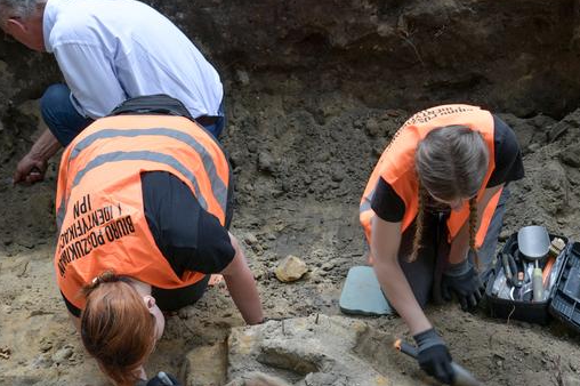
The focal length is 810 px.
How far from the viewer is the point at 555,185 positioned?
3435 millimetres

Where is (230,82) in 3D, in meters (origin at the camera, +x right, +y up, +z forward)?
(-0.30, 0.55, 4.05)

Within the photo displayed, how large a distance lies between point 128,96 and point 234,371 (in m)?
1.20

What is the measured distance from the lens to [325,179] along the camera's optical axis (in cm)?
387

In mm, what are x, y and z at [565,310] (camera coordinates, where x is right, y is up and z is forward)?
(951, -404, 2814)

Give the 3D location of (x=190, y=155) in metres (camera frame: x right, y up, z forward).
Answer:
(-0.32, 0.12, 2.56)

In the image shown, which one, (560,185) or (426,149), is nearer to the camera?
(426,149)

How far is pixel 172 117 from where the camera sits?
2739 millimetres

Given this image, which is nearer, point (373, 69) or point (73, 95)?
point (73, 95)

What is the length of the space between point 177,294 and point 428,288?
0.93 metres

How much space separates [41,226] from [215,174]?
138 centimetres

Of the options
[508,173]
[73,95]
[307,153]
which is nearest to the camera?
[508,173]

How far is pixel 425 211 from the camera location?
2.80 meters

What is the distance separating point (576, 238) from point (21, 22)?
2398 millimetres

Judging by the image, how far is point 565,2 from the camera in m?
3.65

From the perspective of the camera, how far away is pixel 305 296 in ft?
10.4

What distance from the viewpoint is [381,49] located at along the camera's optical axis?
12.9 ft

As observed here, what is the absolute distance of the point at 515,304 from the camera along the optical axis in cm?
287

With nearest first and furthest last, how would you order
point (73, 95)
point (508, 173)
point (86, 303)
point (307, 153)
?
point (86, 303) → point (508, 173) → point (73, 95) → point (307, 153)

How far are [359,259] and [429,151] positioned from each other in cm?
115

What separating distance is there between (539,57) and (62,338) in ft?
8.16

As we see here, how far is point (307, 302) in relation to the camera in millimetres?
3139
